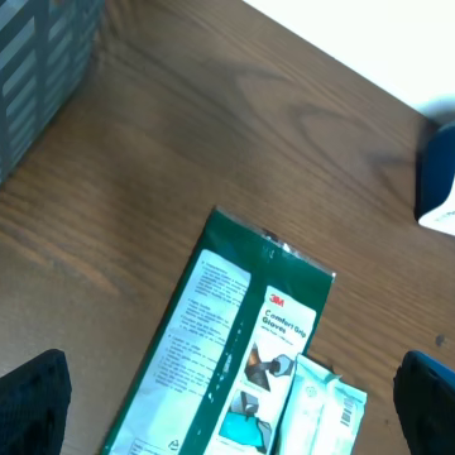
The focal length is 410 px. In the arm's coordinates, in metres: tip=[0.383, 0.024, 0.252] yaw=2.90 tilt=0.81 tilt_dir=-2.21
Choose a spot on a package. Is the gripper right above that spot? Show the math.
Package: pixel (207, 393)
Where the gripper would land: (103, 350)
Offset right in the picture: about 0.084 m
Offset up in the picture: about -0.033 m
Picture right, in the arm's axes = (cos(yaw), sin(yaw)) = (cos(2.90), sin(2.90)) = (-0.971, 0.239)
Picture up, in the arm's axes = (-sin(yaw), cos(yaw)) = (-0.239, -0.971)
Move = offset right * picture right + offset up * picture up = 0.084 * (-0.971, 0.239) + (-0.033) * (-0.239, -0.971) = (-0.074, 0.052) m
Target = tip + move = (0.383, 0.024) + (-0.074, 0.052) = (0.309, 0.076) m
Distance to move = sqrt((-0.074)^2 + 0.052^2) = 0.090 m
Lined up (within 0.02 m)? 0.090 >= 0.02, so no
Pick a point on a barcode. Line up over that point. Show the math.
Barcode: pixel (348, 400)
Where the gripper would land: (103, 350)
Offset right in the picture: about 0.222 m
Offset up in the picture: about -0.042 m
Picture right, in the arm's axes = (cos(yaw), sin(yaw)) = (cos(2.90), sin(2.90)) = (-0.971, 0.239)
Picture up, in the arm's axes = (-sin(yaw), cos(yaw)) = (-0.239, -0.971)
Move = offset right * picture right + offset up * picture up = 0.222 * (-0.971, 0.239) + (-0.042) * (-0.239, -0.971) = (-0.206, 0.094) m
Target = tip + move = (0.383, 0.024) + (-0.206, 0.094) = (0.177, 0.118) m
Distance to move = sqrt((-0.206)^2 + 0.094^2) = 0.226 m
Lined up before moving (within 0.02 m)? 0.226 >= 0.02, so no
